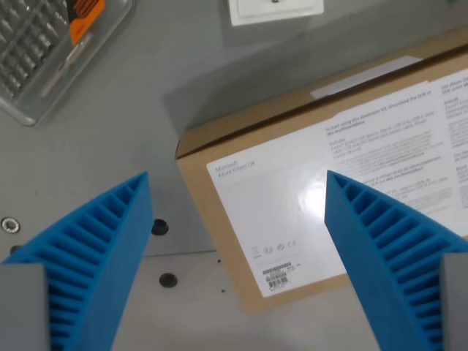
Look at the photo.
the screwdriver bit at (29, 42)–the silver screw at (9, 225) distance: 0.175 m
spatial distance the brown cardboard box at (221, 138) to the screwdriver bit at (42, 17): 0.153 m
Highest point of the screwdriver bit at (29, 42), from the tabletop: 0.019 m
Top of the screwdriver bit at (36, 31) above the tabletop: 0.019 m
